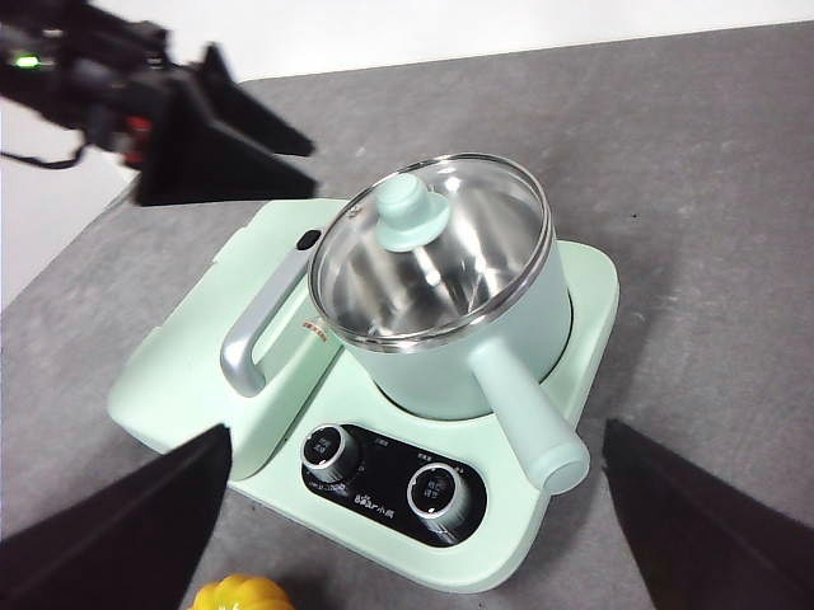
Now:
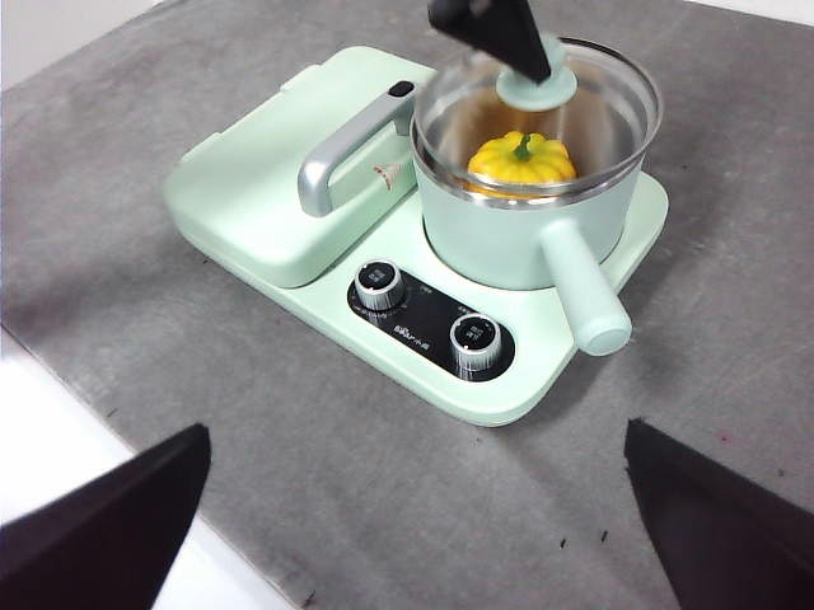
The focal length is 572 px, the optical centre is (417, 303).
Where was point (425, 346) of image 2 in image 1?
[389, 513]
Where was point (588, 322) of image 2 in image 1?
[536, 461]
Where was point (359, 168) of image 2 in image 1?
[288, 329]
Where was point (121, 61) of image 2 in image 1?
[85, 266]
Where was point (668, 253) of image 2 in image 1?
[640, 317]
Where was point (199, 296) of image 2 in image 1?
hidden
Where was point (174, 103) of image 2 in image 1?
[135, 294]
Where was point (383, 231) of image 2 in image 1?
[331, 382]
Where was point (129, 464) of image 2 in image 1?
on the gripper
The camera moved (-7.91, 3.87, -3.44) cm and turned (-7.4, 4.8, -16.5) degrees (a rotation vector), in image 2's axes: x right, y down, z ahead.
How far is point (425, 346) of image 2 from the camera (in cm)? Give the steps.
Match in image 1: (389, 513)
Lens distortion: small
With the camera's turn undone = (389, 513) rotated by (7.4, -4.8, 16.5) degrees = (296, 413)
Shift in x = 296 - 425 = -129 px
Pixels from centre = 296 - 417 = -121 px
Depth = (focal length × move right - pixels from centre × move ahead) / shift = (572 × (-7.91) - (-121) × (-3.44)) / (-129) = (-4524.52 - 416.24) / (-129) = -4940.76 / (-129) = 38.3 cm
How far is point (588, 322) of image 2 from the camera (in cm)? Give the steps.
Match in image 1: (536, 461)
Lens distortion: small
With the camera's turn undone = (536, 461) rotated by (7.4, -4.8, 16.5) degrees = (447, 403)
Shift in x = 447 - 588 = -141 px
Pixels from centre = 447 - 417 = 30 px
Depth = (focal length × move right - pixels from centre × move ahead) / shift = (572 × (-7.91) - 30 × (-3.44)) / (-141) = (-4524.52 - (-103.2)) / (-141) = -4421.32 / (-141) = 31.4 cm
